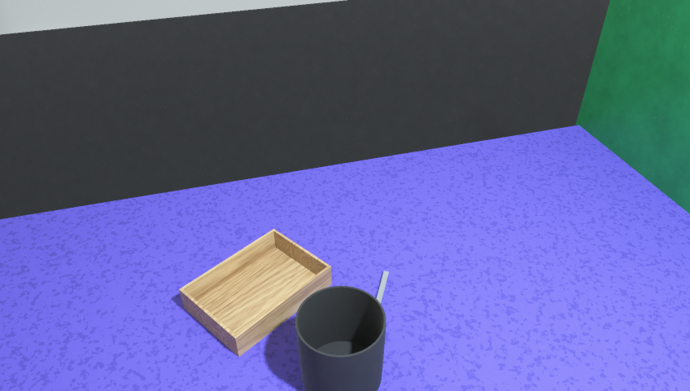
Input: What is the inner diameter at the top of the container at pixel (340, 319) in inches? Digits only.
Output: 5
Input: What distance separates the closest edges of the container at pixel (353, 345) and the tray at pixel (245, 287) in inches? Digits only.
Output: 3
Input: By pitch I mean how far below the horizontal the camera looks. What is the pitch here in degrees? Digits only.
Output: 37
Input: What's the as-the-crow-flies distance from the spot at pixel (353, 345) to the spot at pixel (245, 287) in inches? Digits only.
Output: 9
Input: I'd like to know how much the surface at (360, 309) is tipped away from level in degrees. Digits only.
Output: 89
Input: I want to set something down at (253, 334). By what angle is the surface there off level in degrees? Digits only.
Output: 90
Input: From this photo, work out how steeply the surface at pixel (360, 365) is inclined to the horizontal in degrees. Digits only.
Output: 89
